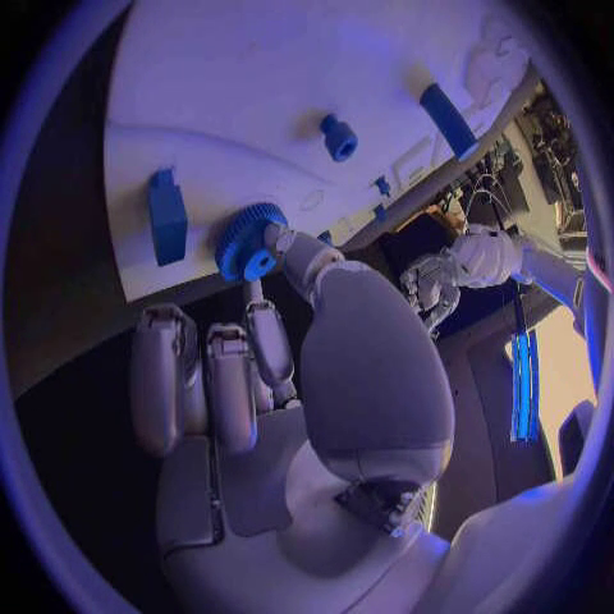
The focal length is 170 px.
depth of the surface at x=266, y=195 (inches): 4.1
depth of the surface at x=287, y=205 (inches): 5.1
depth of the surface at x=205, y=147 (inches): 2.1
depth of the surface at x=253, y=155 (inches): 2.8
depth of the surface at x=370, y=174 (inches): 6.1
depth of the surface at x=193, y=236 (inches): 3.6
